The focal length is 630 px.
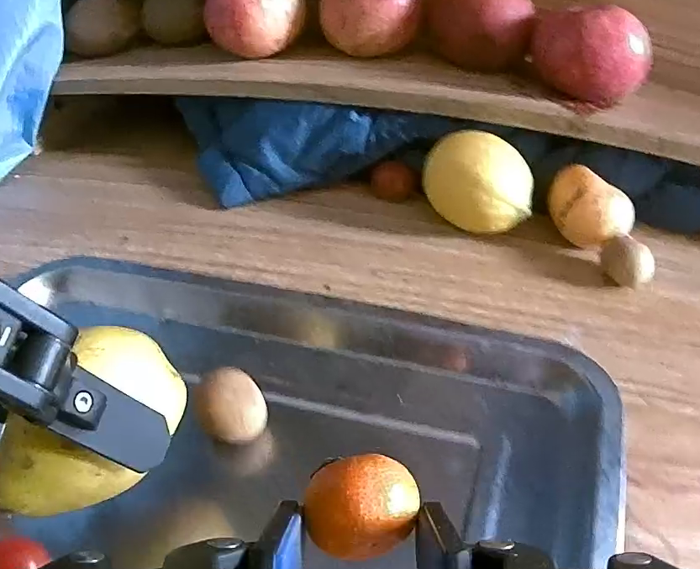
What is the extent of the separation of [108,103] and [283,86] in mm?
227

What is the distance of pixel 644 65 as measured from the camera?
0.314m

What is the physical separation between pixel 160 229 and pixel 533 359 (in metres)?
0.227

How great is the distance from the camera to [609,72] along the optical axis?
0.312m

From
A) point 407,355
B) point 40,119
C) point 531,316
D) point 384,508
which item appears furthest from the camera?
point 40,119

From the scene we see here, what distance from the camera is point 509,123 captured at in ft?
1.105

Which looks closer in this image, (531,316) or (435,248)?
(531,316)

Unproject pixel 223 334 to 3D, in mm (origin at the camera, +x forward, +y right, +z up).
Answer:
(286, -58, -22)

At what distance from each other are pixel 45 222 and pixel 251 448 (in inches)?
9.39

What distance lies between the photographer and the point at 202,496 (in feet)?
0.720

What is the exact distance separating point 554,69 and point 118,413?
0.291 meters

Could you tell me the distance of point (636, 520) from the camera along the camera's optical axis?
0.205 meters

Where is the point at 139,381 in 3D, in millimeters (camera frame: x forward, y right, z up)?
(175, -62, -27)

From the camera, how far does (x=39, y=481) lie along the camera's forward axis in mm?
160

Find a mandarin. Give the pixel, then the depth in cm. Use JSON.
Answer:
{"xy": [364, 505], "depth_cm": 12.7}

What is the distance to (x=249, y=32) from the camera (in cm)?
36.8

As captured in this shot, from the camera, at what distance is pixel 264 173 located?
0.375 meters

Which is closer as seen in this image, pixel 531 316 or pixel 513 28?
pixel 531 316

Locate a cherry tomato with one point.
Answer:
(15,560)
